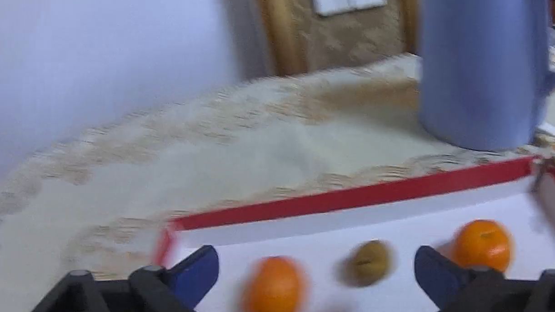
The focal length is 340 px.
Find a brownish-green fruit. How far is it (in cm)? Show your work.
Location: (367, 262)
Edge pixels: (352, 279), (388, 246)
Size in pixels = √((388 - 352)² + (279 - 246)²) = 49 px
Real size ≈ 3.2 cm
Distance = focal length × real size / size in pixels = 340 × 3.2 / 49 = 22.2 cm
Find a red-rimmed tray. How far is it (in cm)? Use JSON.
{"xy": [350, 194], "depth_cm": 25.5}
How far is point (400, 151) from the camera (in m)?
0.344
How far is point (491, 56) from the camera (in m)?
0.268
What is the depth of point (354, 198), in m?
0.256
